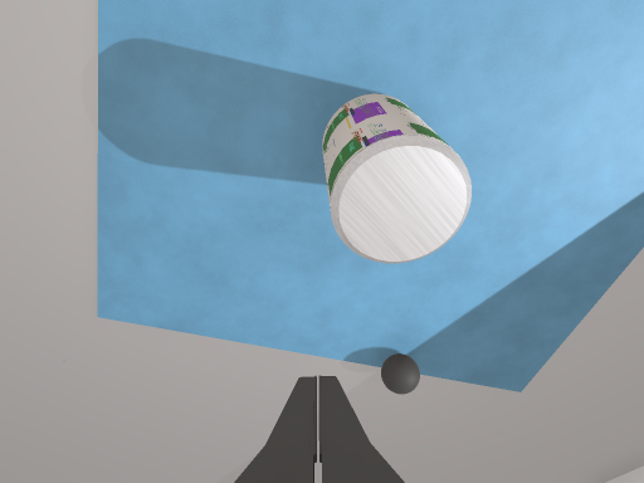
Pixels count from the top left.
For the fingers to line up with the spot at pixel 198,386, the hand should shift 5.3 inches to the left.
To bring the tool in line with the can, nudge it right.
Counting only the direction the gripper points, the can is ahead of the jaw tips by 3.7 inches.
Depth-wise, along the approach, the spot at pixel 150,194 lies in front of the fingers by 7.8 inches.
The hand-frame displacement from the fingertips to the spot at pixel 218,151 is 3.0 inches to the left, 0.5 inches up and 7.9 inches forward.
